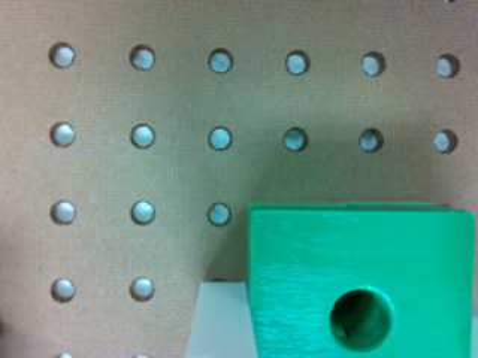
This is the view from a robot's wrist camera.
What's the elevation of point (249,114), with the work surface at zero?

It's 0.0 cm up.

